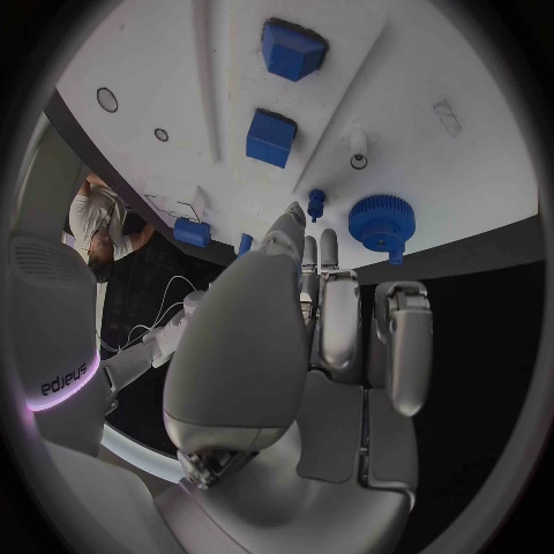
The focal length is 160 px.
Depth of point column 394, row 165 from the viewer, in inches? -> 2.8in
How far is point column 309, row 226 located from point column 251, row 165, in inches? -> 3.6in
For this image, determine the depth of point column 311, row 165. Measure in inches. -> 3.7in
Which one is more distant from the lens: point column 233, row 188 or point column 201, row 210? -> Point column 201, row 210
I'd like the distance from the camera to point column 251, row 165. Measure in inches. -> 3.8in
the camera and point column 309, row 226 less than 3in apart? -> No
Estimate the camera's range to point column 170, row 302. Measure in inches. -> 39.9in
